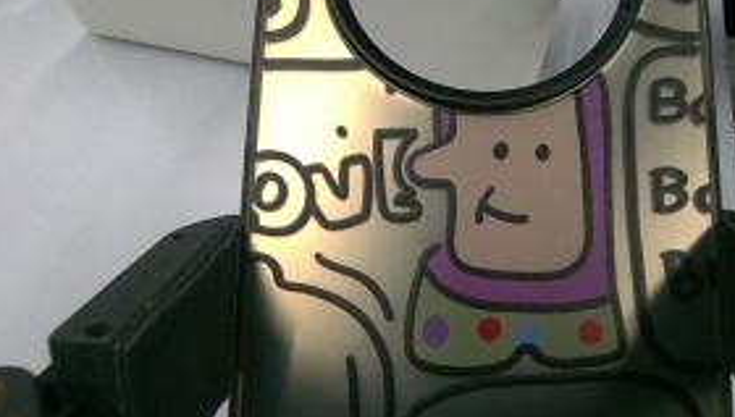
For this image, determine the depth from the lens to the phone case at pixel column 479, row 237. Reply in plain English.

I'd estimate 8.2 cm.

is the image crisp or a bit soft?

a bit soft and grainy

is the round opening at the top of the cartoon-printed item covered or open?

It looks open, with a pale surface visible through it.

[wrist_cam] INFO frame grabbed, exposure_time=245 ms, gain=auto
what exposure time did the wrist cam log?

245 ms

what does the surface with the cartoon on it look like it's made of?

shiny plastic or coated metal

